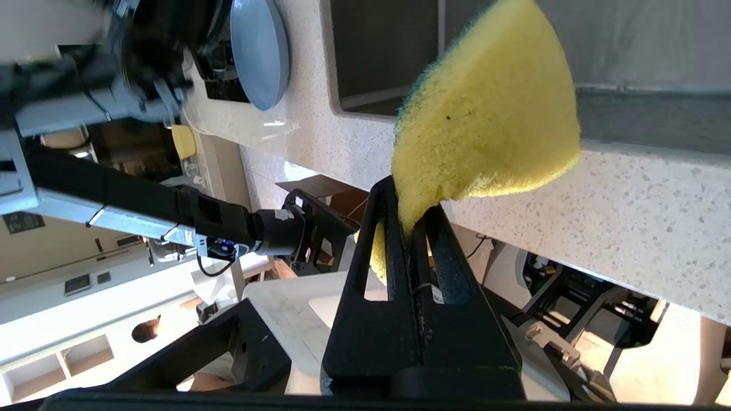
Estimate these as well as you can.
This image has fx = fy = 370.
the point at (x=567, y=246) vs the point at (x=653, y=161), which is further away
point at (x=567, y=246)
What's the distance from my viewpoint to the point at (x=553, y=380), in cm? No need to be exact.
37
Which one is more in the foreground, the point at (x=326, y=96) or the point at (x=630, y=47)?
point at (x=630, y=47)
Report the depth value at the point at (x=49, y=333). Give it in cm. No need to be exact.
285
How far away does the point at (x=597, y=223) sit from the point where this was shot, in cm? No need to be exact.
28
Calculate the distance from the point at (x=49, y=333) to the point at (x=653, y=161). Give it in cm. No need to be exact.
389
